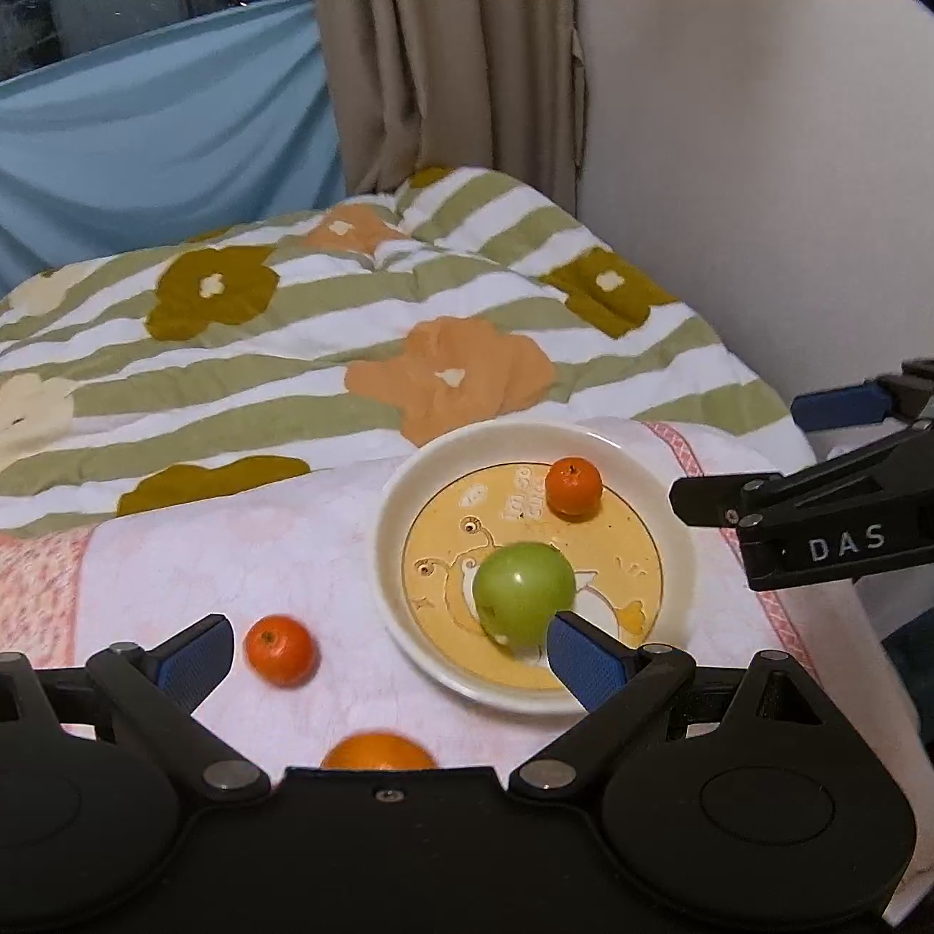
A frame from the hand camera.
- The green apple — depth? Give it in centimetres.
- Roughly 25.7 cm
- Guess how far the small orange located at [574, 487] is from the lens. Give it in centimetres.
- Roughly 31.7 cm
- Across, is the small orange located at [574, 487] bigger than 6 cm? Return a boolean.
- False
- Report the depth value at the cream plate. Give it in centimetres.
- Roughly 32.8 cm
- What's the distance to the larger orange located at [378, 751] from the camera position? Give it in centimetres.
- Roughly 21.7 cm
